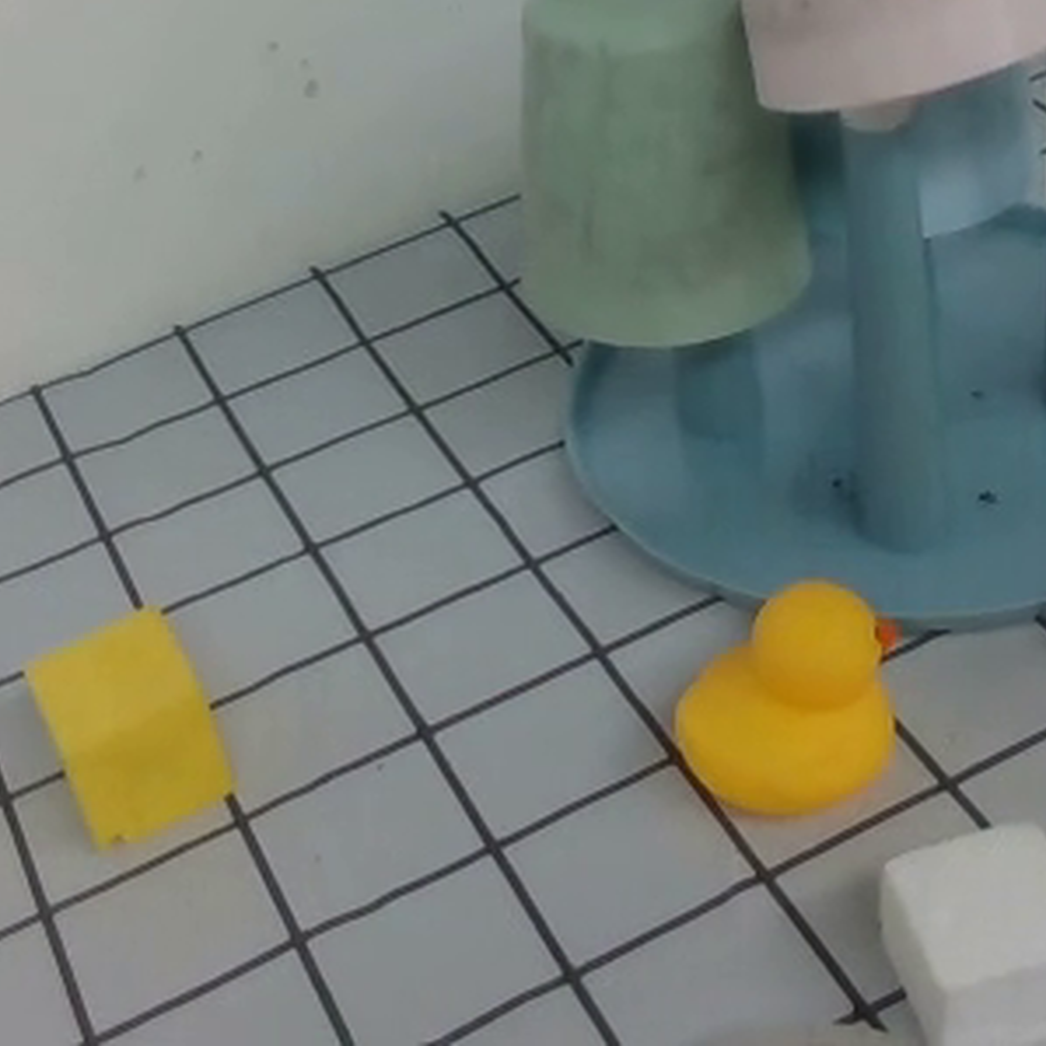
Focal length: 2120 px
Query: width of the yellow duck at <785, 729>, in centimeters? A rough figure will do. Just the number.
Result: 6
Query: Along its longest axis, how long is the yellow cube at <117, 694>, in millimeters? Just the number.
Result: 48
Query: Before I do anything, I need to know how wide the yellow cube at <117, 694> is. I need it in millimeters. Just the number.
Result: 34
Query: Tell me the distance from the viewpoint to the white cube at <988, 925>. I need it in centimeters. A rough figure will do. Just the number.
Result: 42
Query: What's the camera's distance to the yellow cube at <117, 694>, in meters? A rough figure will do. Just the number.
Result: 0.50
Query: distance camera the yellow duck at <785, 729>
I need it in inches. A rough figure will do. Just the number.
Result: 19
